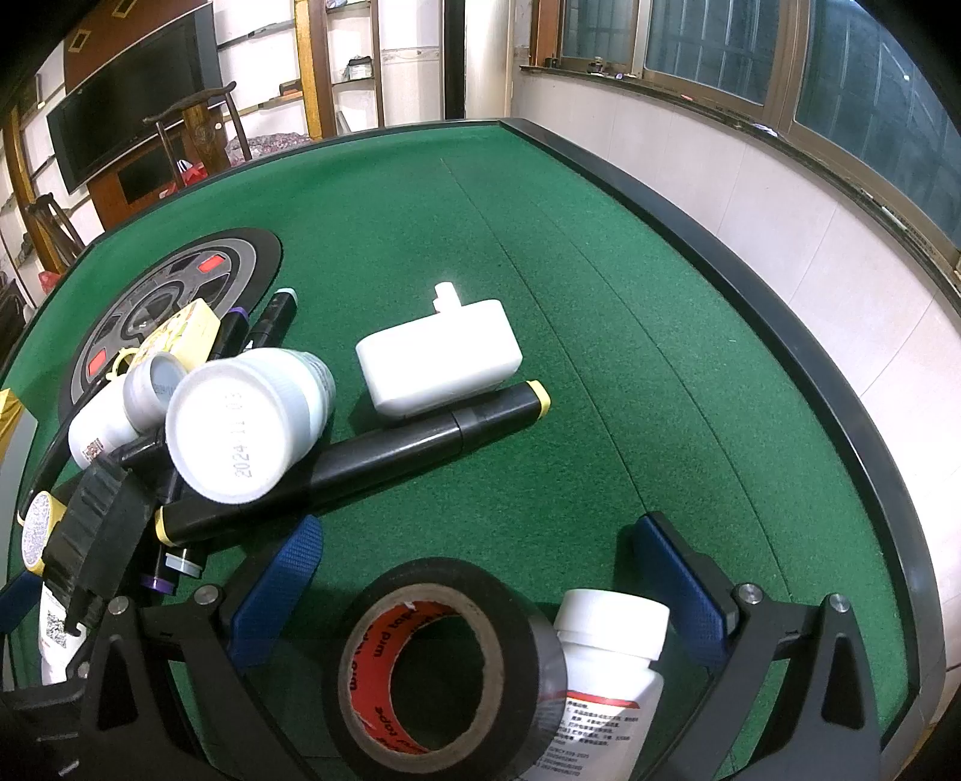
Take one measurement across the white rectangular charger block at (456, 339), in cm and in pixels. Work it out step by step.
Actual size ≈ 5.0 cm
Edge pixels: (363, 373), (508, 321)
Size in pixels = √((508 − 363)² + (373 − 321)²) = 154 px
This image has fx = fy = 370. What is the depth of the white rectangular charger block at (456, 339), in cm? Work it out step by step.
Distance from the camera = focal length × actual size ÷ size in pixels = 370 × 5.0 ÷ 154 = 12.0 cm
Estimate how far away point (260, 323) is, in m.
0.151
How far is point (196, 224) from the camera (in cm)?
28.9
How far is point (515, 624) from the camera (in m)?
0.064
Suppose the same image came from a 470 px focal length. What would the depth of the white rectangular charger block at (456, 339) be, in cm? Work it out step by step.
Distance from the camera = focal length × actual size ÷ size in pixels = 470 × 5.0 ÷ 154 = 15.3 cm
